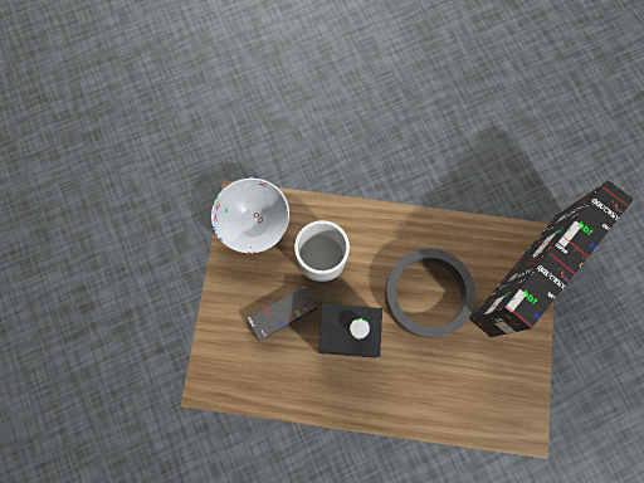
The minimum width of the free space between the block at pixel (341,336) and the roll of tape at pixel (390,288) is 12 mm.
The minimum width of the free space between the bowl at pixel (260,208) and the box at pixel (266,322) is 55 mm.
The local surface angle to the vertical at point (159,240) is 90°.
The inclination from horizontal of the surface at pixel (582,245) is 0°.
